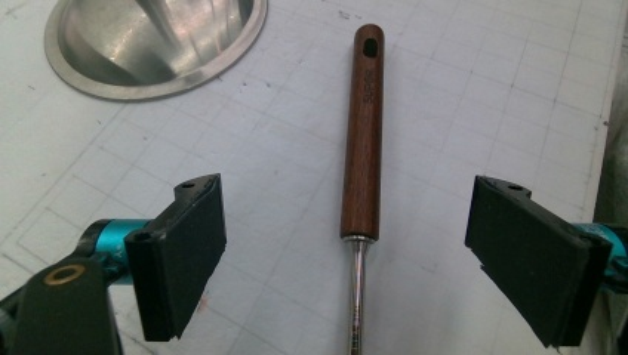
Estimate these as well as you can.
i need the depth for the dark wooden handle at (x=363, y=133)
16 cm
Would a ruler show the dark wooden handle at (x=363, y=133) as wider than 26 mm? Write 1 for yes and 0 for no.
0
